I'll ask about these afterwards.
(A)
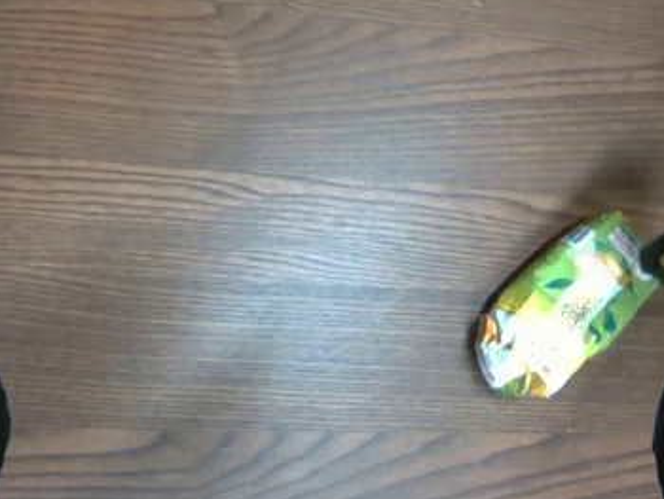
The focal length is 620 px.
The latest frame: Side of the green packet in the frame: right.
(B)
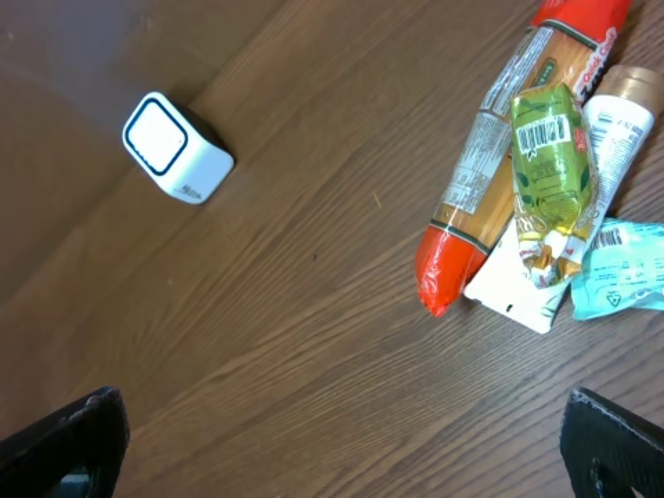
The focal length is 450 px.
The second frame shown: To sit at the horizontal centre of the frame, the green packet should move left.
